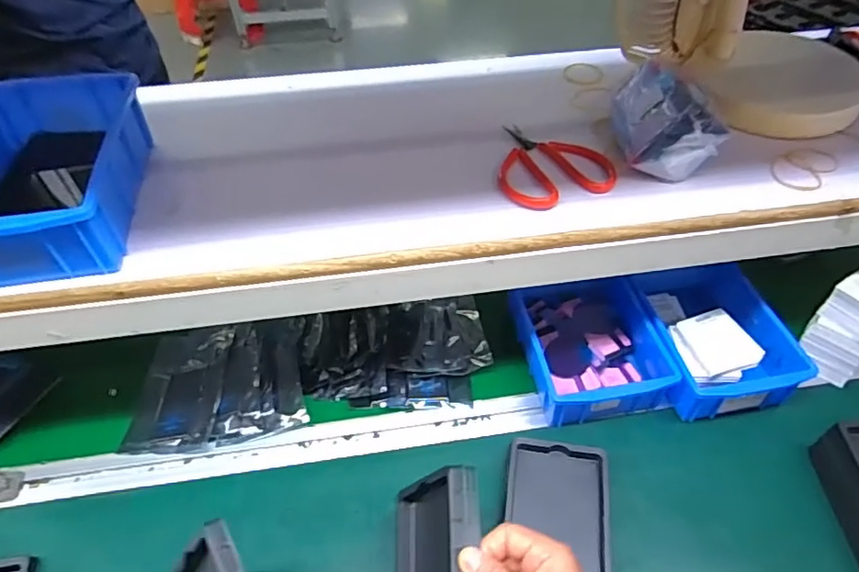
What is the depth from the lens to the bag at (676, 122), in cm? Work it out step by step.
Opposite edges: (621, 85), (702, 165)
Physical size parallel to the image plane ≈ 10.0 cm
Size in pixels = √((702 − 621)² + (165 − 85)²) = 114 px
Focal length ≈ 570 px
Distance from the camera = focal length × physical size / size in pixels = 570 × 10.0 / 114 = 50.0 cm
